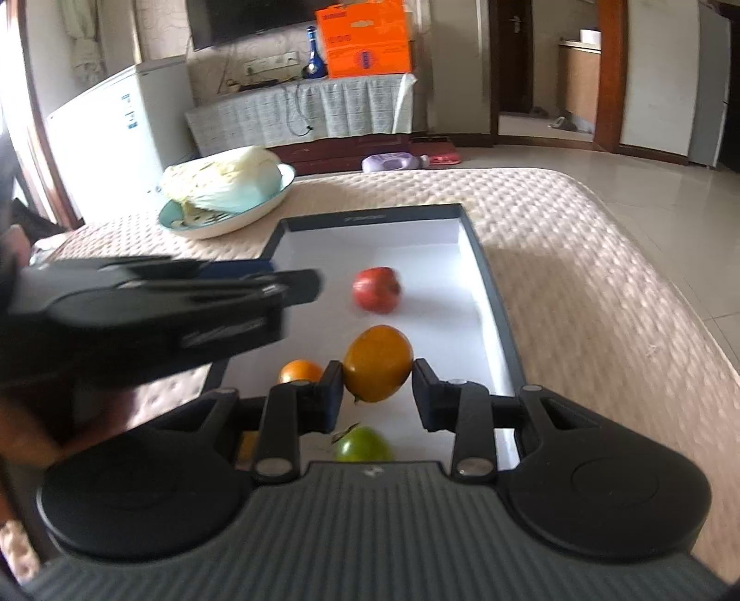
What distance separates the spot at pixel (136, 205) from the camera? Maybe 162.8 cm.
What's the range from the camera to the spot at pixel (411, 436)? The spot at pixel (411, 436) sits about 18.3 cm away.
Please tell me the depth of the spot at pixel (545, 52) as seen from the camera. Approximately 245.7 cm.
